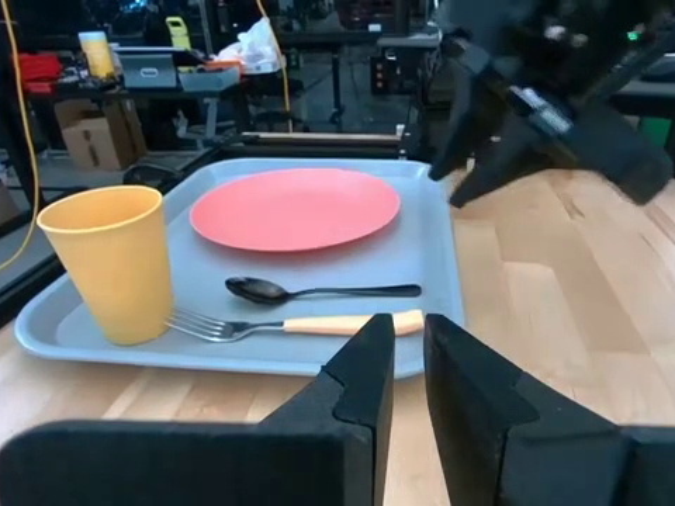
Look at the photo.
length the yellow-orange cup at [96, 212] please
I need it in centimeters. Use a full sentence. The maximum extent of the yellow-orange cup at [96, 212] is roughly 12 centimeters.
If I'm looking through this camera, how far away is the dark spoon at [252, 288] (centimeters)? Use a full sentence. The distance from the camera to the dark spoon at [252, 288] is 40 centimeters.
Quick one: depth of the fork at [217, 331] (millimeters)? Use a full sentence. Relative to the camera, the fork at [217, 331] sits at a depth of 373 millimeters.
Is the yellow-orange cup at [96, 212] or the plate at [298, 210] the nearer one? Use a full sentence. Between the yellow-orange cup at [96, 212] and the plate at [298, 210], the one more in the foreground is the yellow-orange cup.
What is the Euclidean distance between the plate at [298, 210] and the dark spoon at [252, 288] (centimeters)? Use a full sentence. The vector from the plate at [298, 210] to the dark spoon at [252, 288] has a length of 20 centimeters.
